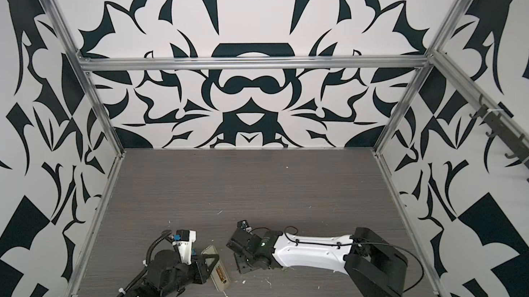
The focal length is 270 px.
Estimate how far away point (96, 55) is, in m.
0.936
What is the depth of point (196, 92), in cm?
105.6
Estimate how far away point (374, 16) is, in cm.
84.8
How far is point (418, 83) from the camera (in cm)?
99.7
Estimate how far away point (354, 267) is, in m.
0.467
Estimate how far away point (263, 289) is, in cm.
85.5
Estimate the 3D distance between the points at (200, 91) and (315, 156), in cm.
57.8
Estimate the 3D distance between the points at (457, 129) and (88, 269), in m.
1.243
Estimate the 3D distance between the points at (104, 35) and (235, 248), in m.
0.785
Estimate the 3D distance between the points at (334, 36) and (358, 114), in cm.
36.2
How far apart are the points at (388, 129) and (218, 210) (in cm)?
79.8
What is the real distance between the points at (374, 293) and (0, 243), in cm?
81.5
